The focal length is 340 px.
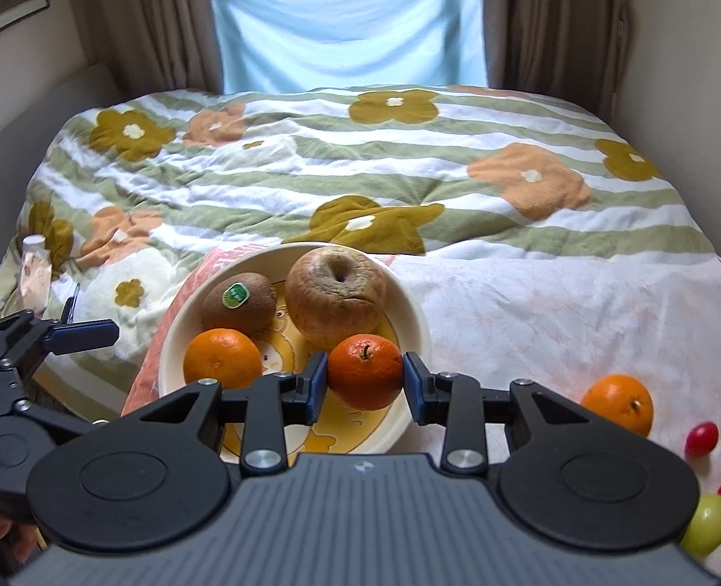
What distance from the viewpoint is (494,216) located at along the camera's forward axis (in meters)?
0.592

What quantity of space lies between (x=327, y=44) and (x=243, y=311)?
1365mm

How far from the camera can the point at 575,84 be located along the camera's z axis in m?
0.979

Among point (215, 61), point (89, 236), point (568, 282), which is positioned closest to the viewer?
point (568, 282)

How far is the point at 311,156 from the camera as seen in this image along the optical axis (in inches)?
31.21

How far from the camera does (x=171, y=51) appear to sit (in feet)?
3.252

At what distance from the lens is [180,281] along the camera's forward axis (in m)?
0.599

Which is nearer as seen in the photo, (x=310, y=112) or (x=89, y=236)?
(x=89, y=236)

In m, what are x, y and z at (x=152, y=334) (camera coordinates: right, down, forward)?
(-0.360, 0.075, 0.515)

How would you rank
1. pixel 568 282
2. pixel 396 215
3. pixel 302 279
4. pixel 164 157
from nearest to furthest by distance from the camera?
1. pixel 302 279
2. pixel 568 282
3. pixel 396 215
4. pixel 164 157

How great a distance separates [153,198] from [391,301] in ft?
2.702

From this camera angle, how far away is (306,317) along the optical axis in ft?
0.723

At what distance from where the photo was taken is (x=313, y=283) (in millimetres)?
221

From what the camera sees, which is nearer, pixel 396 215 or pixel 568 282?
pixel 568 282

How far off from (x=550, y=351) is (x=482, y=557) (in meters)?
0.246

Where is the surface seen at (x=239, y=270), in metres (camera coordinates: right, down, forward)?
(-0.105, -0.019, 0.284)

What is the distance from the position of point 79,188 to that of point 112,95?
70.1cm

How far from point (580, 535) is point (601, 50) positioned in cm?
152.9

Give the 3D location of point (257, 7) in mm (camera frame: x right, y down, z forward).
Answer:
(-428, -1169, 1002)

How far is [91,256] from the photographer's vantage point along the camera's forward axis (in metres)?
0.644

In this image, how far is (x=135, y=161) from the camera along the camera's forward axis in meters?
0.827

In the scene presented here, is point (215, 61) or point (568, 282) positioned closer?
point (568, 282)

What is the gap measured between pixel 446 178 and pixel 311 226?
0.310 meters
